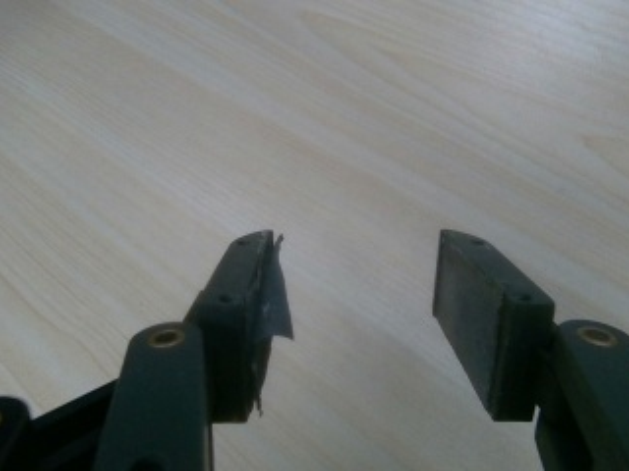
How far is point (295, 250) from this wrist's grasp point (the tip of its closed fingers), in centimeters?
5.7

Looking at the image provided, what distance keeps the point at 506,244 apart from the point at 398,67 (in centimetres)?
9.6

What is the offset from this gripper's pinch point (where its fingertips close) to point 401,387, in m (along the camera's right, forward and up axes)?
(0.020, 0.031, -0.045)

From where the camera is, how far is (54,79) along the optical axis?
217 millimetres

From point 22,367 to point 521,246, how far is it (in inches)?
7.56

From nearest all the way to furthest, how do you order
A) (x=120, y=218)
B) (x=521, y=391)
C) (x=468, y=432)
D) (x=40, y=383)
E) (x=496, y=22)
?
(x=521, y=391) → (x=468, y=432) → (x=40, y=383) → (x=120, y=218) → (x=496, y=22)

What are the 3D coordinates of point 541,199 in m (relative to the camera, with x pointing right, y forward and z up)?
(0.088, 0.165, 0.014)

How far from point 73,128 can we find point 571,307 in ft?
0.736

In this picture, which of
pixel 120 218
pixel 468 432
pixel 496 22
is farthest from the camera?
pixel 496 22

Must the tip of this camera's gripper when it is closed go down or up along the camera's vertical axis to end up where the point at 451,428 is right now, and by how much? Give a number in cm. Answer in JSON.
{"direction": "down", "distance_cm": 5.6}

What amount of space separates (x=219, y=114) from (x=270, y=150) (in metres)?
0.032

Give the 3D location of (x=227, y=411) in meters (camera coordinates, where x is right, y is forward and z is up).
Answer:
(-0.015, 0.072, -0.030)

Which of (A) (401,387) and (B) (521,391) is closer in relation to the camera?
(B) (521,391)

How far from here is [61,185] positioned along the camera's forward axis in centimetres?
19.0

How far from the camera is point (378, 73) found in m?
0.197

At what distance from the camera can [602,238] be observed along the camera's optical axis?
0.513ft

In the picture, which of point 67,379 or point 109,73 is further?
point 109,73

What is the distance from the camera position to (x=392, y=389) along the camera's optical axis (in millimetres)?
144

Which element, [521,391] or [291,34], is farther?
[291,34]

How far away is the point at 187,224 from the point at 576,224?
0.498ft

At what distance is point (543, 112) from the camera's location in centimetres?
18.0

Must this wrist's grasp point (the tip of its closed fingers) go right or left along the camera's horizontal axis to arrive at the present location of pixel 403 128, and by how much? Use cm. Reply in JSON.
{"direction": "right", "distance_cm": 2.9}

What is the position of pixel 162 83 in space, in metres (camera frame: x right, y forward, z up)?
(-0.074, 0.208, 0.074)

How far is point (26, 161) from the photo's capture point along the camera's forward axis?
198 mm

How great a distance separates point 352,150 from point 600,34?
128 mm

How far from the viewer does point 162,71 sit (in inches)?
8.31

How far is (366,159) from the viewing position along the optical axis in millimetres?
180
